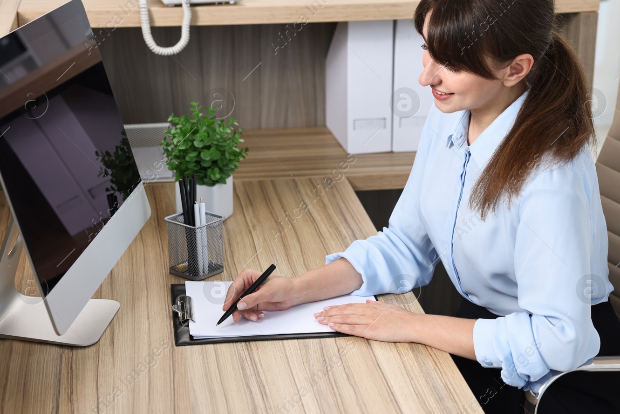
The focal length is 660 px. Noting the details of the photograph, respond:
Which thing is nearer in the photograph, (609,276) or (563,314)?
(563,314)

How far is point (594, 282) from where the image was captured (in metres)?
1.12

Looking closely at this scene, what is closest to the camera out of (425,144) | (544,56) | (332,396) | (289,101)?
(332,396)

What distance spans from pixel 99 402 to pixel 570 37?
4.25 feet

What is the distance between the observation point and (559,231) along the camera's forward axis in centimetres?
94

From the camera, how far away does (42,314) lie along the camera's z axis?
1.03m

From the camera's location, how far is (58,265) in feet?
2.84

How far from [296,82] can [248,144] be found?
0.23 metres

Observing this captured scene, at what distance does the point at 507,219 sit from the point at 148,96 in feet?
3.66

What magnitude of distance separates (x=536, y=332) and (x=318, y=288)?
350mm

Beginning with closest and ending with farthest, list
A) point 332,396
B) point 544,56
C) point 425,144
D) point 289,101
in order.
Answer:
point 332,396 < point 544,56 < point 425,144 < point 289,101

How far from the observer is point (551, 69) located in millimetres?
1047

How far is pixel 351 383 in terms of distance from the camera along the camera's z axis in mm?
891

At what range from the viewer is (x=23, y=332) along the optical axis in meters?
0.98

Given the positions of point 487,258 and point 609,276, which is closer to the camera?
point 487,258

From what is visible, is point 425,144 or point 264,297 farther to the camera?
point 425,144

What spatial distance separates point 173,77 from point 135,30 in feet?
0.51

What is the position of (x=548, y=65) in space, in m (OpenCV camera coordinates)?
(0.38, -0.22, 1.05)

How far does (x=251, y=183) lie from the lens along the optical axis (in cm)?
156

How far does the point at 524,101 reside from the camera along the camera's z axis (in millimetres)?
1057

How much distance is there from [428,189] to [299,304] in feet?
1.07

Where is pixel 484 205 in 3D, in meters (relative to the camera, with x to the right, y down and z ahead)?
(0.28, 0.00, 1.04)

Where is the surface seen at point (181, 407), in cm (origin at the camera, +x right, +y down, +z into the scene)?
(-16, 26, 85)
